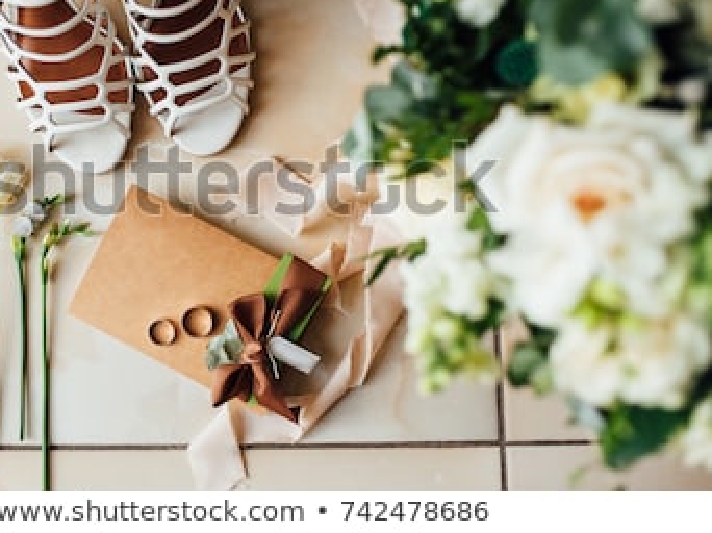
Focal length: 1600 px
Length of the pair of gold rings located at (190, 325) (longest side)? Use centimetres. Tell me briefly.
close to 4.4 cm

What is the longest dimension of the kraft paper gift box? Use centimetres. Tell me briefly.
Estimated 15.9 cm.

Can you estimate how long the brown ribbon bow is? Use centimetres. Tell me briefly.
10.6 cm end to end.

Depth of the sprig of greenery located at (46, 375) from the viewer? Use centimetres. Tell me briefly.
The depth is 104.6 cm.

